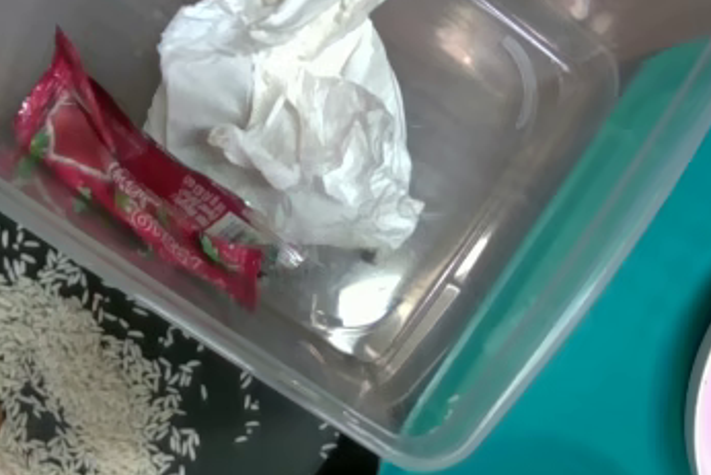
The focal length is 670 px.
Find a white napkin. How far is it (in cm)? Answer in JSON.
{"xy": [278, 105], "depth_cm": 25.3}
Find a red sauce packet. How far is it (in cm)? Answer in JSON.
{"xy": [77, 134], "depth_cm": 25.6}
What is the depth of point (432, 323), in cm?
29.6
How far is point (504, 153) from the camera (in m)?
0.291
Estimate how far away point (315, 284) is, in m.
0.290
